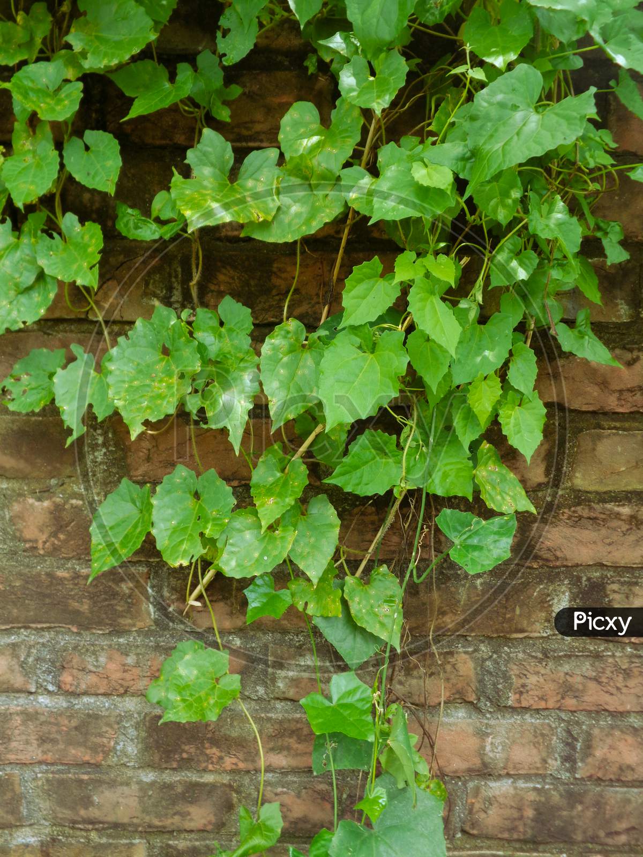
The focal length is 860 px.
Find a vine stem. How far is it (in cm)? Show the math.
Pixel: (348, 224)
Endpoints: (322, 323), (375, 115)
Span in the image = sqrt((375 - 322)**2 + (323 - 115)**2) = 215 px
Actual span ~ 21.1 cm
Distance from the camera = focal length * actual span / span in the image = 860 * 21.1 / 215 = 84.4 cm
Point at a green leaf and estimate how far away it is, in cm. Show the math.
Pixel: (152, 369)
Endpoints: (131, 436), (172, 309)
Span in the image = sqrt((172 - 131)**2 + (436 - 309)**2) = 133 px
Actual span ~ 12.8 cm
Distance from the camera = focal length * actual span / span in the image = 860 * 12.8 / 133 = 82.8 cm
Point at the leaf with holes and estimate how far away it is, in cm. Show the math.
Pixel: (120, 525)
Endpoints: (92, 579), (139, 486)
Span in the image = sqrt((139 - 92)**2 + (579 - 486)**2) = 104 px
Actual span ~ 10.8 cm
Distance from the camera = focal length * actual span / span in the image = 860 * 10.8 / 104 = 89.3 cm
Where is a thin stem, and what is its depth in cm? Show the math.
Pixel: (293, 281)
Endpoints: (284, 323), (300, 238)
Span in the image = sqrt((300 - 284)**2 + (323 - 238)**2) = 86 px
Actual span ~ 8.7 cm
Distance from the camera = focal length * actual span / span in the image = 860 * 8.7 / 86 = 87.0 cm
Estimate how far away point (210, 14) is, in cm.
85.7
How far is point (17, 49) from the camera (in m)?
0.825
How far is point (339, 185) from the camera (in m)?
0.806
